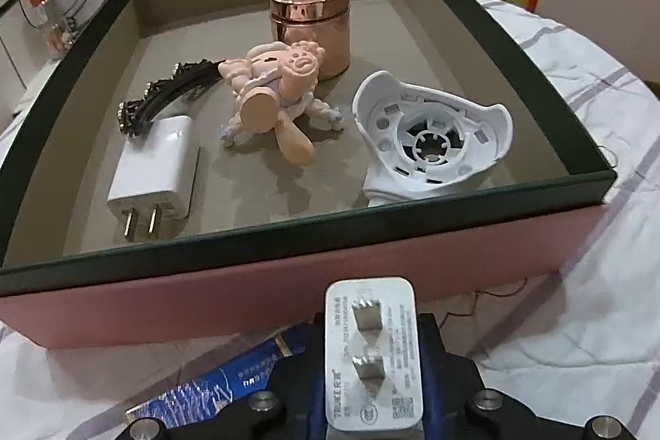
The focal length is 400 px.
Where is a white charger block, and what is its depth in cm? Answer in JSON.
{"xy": [374, 369], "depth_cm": 8.7}
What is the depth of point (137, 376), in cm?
12.5
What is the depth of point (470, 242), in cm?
11.9
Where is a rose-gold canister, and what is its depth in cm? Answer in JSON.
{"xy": [306, 6], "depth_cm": 18.0}
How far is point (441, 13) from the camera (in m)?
0.225
